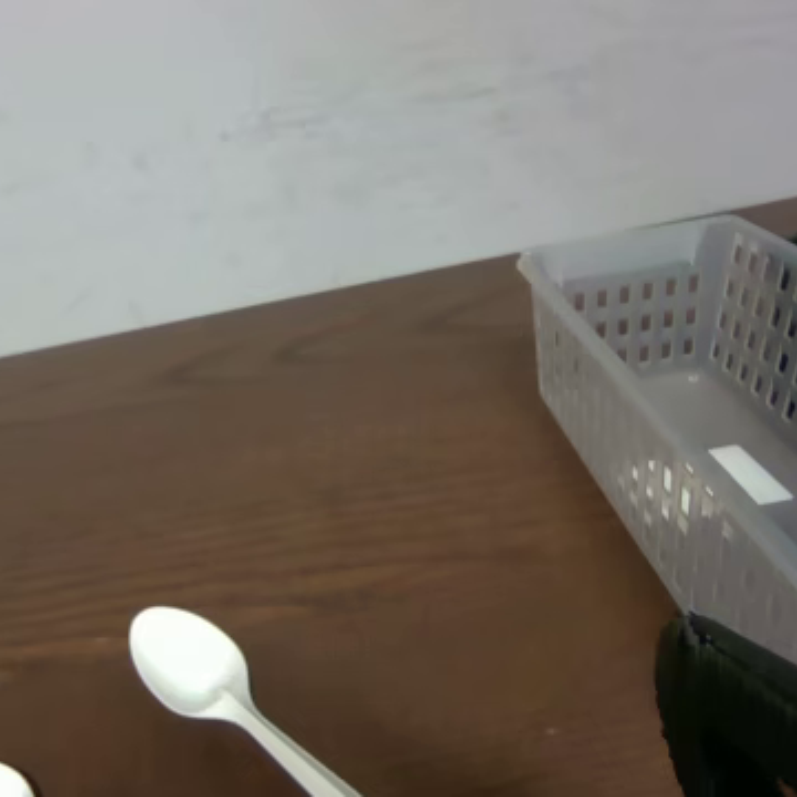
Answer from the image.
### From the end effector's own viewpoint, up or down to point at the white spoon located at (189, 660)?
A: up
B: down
B

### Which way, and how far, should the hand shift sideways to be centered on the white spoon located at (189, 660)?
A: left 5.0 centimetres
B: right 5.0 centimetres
A

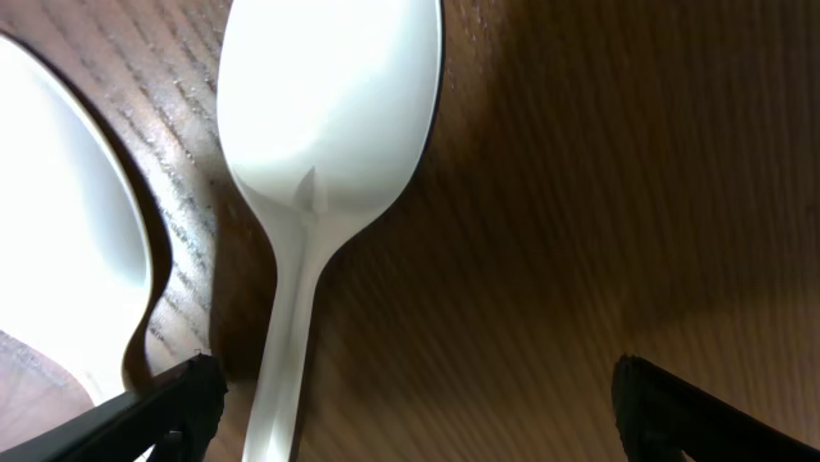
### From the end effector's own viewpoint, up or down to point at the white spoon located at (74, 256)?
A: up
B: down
A

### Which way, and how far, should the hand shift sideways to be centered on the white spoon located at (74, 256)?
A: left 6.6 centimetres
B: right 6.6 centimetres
A

